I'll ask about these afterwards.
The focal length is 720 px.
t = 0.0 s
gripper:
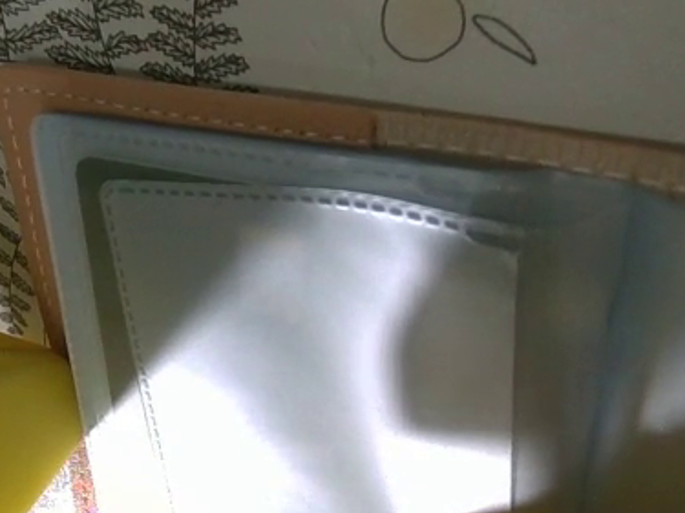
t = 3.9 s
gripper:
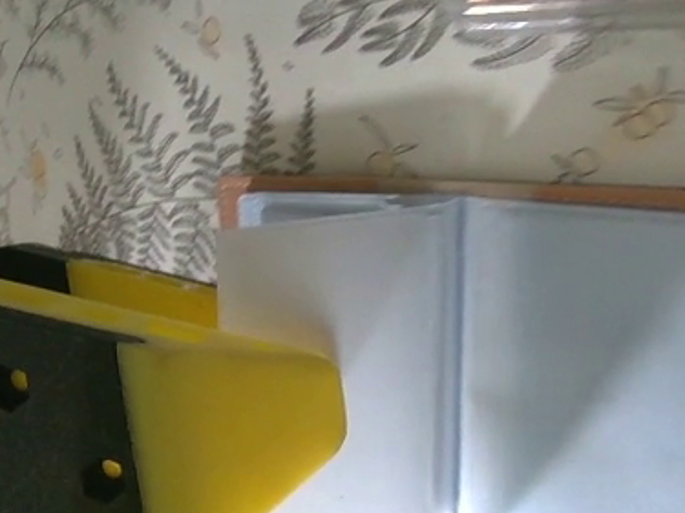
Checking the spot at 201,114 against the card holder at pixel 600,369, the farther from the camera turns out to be the spot at 201,114.
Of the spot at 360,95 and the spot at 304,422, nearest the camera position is the spot at 304,422.
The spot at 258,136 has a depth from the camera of 21.4cm.
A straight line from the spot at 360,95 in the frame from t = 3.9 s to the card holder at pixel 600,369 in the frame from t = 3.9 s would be 8.9cm long.
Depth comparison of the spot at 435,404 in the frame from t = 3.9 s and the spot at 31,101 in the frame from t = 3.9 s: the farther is the spot at 31,101 in the frame from t = 3.9 s.
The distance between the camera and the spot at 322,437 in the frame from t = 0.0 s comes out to 8.9cm.
